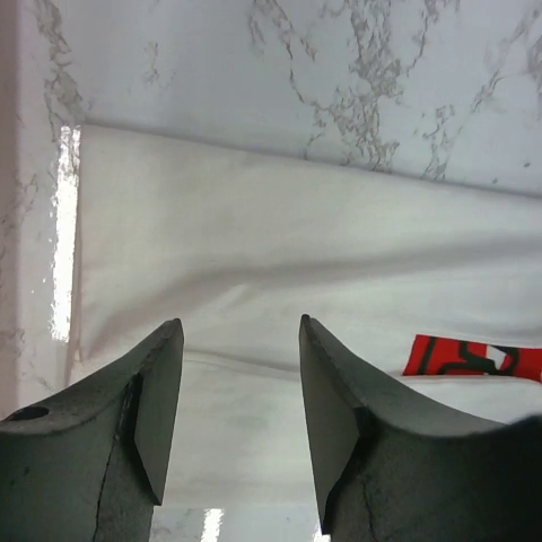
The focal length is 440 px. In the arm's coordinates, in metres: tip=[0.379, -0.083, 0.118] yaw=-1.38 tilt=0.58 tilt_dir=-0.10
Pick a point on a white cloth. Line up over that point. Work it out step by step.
White cloth: at (228, 242)
Spot straight below the gripper: (204, 245)
Error right in the image ~ 0.015 m
Error up in the image ~ 0.001 m
Image right, in the arm's axes = (cos(yaw), sin(yaw)) = (cos(-1.38), sin(-1.38)) = (0.190, -0.982)
Image up, in the arm's axes = (-sin(yaw), cos(yaw)) = (0.982, 0.190)
Move = error right * image right + error up * image up = 0.015 * (0.190, -0.982) + 0.001 * (0.982, 0.190) = (0.004, -0.015) m
Goal = tip + move = (0.379, -0.083) + (0.004, -0.015) = (0.383, -0.098) m
Length of the move = sqrt(0.004**2 + (-0.015)**2) = 0.016 m
Lined up before the move (within 0.02 m)? 0.016 < 0.02, so yes
